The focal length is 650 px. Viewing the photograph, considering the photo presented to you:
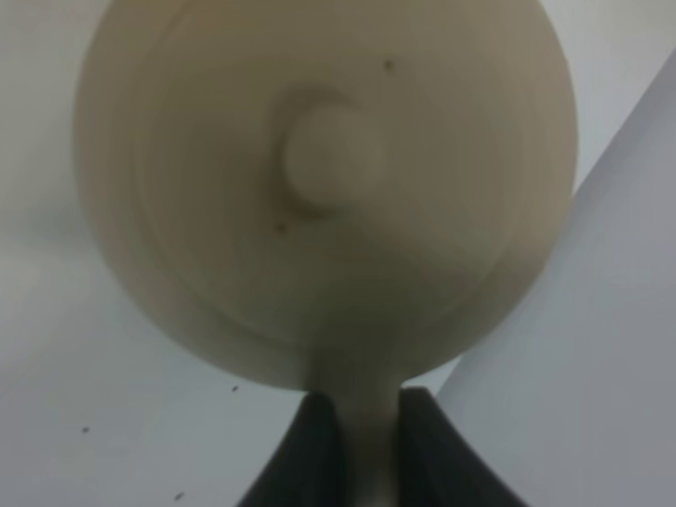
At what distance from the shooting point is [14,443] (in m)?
0.223

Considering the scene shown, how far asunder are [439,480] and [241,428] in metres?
0.247

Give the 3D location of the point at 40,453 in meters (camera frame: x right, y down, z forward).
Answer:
(-0.106, 0.071, 0.235)

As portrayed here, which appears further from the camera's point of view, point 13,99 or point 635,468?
point 635,468

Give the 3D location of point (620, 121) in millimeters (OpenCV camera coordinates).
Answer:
(163, -76, 382)

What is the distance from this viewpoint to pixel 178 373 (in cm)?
25.8

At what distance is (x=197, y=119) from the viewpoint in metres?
0.152

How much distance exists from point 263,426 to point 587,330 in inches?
9.20

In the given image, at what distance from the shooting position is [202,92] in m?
0.151

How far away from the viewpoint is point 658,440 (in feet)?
1.354

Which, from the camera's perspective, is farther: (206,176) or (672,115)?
(672,115)

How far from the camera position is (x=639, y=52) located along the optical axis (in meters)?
0.344

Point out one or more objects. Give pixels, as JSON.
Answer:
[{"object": "brown teapot", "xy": [326, 185]}]

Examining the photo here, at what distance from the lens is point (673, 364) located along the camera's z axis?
411 mm

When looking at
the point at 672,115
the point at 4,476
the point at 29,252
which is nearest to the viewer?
the point at 29,252

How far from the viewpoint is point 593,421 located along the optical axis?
0.432 metres

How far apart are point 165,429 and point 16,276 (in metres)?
0.116

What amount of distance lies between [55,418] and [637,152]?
1.196ft
